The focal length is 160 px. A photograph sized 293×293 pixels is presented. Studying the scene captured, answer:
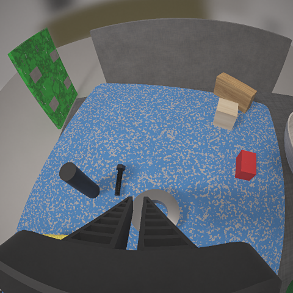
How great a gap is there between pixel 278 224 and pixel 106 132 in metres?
0.327

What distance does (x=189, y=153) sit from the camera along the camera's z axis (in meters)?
0.235

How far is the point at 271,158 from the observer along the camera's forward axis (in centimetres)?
20.7

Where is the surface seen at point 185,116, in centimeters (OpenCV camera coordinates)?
(7.2, -5.4, 27.7)

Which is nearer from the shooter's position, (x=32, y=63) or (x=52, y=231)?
(x=52, y=231)

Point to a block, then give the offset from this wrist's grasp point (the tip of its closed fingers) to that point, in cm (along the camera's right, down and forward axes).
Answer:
[246, 165], offset (14.6, -2.5, 5.1)

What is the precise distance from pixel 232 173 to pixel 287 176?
0.111 m

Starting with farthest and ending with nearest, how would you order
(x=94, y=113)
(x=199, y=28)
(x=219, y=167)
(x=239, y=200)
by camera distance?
(x=199, y=28), (x=94, y=113), (x=219, y=167), (x=239, y=200)

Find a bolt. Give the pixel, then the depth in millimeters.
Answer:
(119, 179), 215 millimeters

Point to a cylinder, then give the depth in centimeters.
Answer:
(78, 180), 16.6 centimeters

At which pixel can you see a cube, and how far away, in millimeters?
(226, 114), 227 millimeters

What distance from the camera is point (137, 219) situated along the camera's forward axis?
0.173 meters

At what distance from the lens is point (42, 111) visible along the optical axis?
5.690 ft

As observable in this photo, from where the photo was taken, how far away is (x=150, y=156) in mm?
241

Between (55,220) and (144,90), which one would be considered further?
(144,90)

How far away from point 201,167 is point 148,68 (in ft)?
1.514

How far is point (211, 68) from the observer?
20.20 inches

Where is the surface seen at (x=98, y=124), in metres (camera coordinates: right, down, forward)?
(-0.093, -0.044, 0.294)

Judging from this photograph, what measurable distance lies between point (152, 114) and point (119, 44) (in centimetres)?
35.2

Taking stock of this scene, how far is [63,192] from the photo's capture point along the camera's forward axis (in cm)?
22.2

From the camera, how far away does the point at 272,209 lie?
16.4 cm
